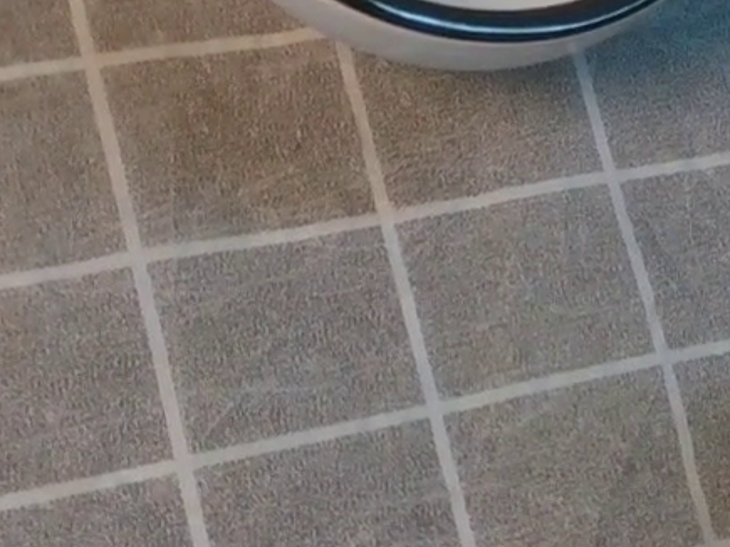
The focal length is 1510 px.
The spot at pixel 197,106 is 0 cm above the table.
